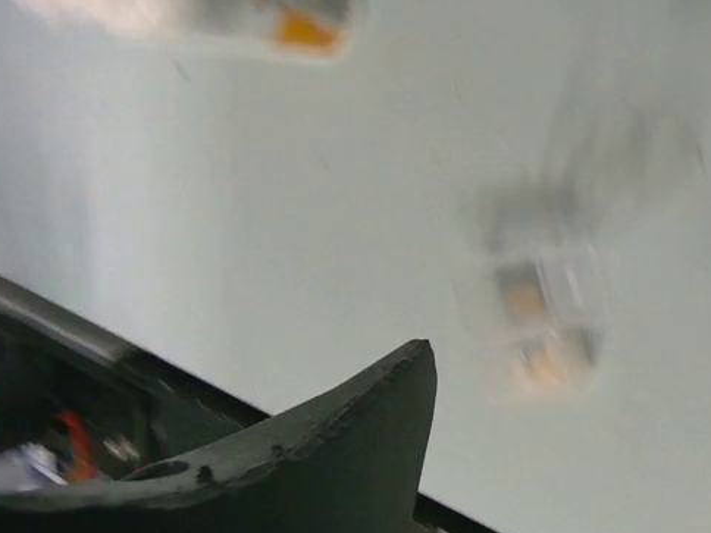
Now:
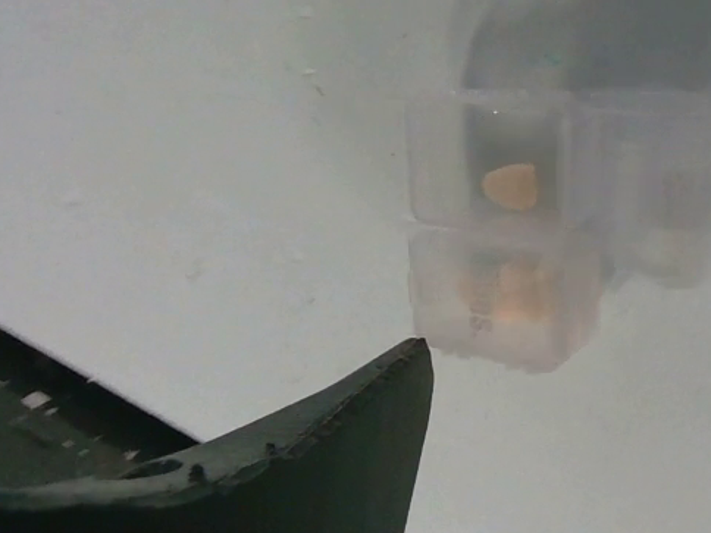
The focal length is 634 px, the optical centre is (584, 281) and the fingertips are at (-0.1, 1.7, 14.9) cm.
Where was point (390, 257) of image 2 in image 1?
[466, 371]
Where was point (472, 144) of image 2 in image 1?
[502, 289]
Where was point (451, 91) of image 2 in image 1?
[484, 262]
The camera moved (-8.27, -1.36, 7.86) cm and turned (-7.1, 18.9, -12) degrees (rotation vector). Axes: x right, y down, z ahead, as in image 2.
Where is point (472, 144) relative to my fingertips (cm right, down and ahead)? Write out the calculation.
Match in image 1: (502, 289)
Lens distortion: small
Corrected for the turn = (502, 289) rotated by (7.1, -18.9, 12) degrees = (280, 164)
Shift in x = 280 - 472 = -192 px
Pixels from centre = 280 - 584 = -304 px
Depth = (focal length · move right - pixels from centre · move ahead) / shift = (634 · (-8.27) - (-304) · 7.86) / (-192) = (-5243.18 - (-2389.44)) / (-192) = -2853.74 / (-192) = 14.9 cm
Right of the camera = (x - centre x) · depth / focal length = (472 - 584) · 14.9 / 634 = -2.6 cm
Down from the camera = (y - centre y) · depth / focal length = (144 - 281) · 14.9 / 634 = -3.2 cm
Offset = (right, down, depth) - fingertips = (-2.6, -3.2, 14.9) - (-0.1, 1.7, 14.9) = (-2.5, -4.9, 0.0) cm
Between the fingers? no
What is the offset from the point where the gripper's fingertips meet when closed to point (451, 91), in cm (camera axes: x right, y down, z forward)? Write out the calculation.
Match in image 1: (484, 262)
Lens distortion: small
Corrected for the turn = (484, 262) rotated by (7.1, -18.9, 12) degrees = (263, 128)
Shift in x = 263 - 451 = -188 px
Pixels from centre = 263 - 584 = -321 px
Depth = (focal length · move right - pixels from centre · move ahead) / shift = (634 · (-8.27) - (-321) · 7.86) / (-188) = (-5243.18 - (-2523.06)) / (-188) = -2720.12 / (-188) = 14.5 cm
Right of the camera = (x - centre x) · depth / focal length = (451 - 584) · 14.5 / 634 = -3.0 cm
Down from the camera = (y - centre y) · depth / focal length = (91 - 281) · 14.5 / 634 = -4.3 cm
Offset = (right, down, depth) - fingertips = (-3.0, -4.3, 14.5) - (-0.1, 1.7, 14.9) = (-2.9, -6.0, -0.4) cm
Between the fingers? no
